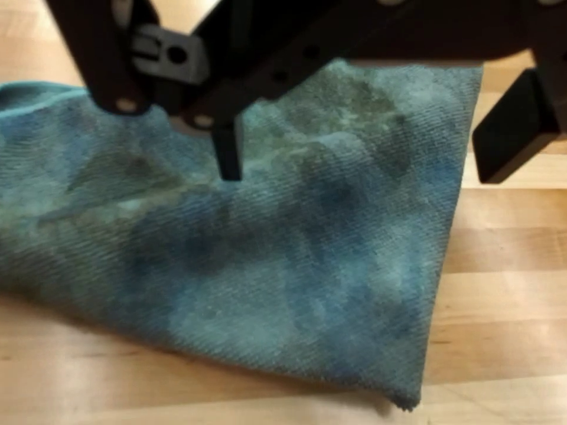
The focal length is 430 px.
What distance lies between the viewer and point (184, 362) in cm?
15.7

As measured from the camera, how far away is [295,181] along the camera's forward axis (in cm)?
16.5

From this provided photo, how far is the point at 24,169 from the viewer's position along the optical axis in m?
0.161

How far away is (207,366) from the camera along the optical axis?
158 millimetres

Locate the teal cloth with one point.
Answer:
(264,265)

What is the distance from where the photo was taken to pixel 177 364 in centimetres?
15.7

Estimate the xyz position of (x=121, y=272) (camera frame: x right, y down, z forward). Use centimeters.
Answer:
(-5.8, 2.1, 15.2)

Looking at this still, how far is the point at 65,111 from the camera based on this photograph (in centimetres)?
16.6

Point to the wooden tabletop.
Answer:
(547, 295)

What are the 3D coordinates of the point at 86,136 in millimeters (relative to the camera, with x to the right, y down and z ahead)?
(-77, -30, 166)

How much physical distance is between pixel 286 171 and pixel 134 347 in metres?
0.086

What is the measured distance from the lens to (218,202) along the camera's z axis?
0.160m

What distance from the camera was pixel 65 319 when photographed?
15.6 cm
